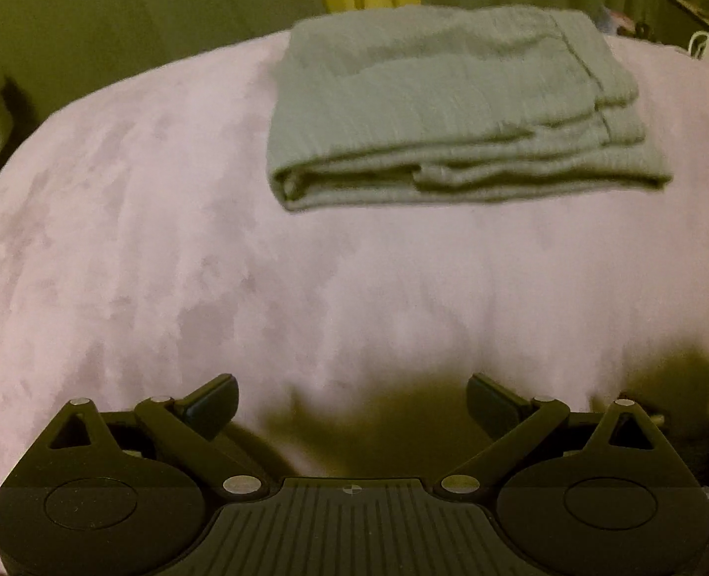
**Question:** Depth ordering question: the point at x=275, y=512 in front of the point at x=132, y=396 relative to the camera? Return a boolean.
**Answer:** True

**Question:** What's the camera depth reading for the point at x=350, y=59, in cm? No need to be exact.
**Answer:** 29

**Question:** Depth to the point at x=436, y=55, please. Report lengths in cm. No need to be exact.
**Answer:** 28

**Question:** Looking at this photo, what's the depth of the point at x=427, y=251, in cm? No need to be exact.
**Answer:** 25

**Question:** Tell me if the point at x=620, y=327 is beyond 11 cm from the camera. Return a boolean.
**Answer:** True

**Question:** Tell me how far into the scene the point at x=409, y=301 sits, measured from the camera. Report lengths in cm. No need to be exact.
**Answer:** 24

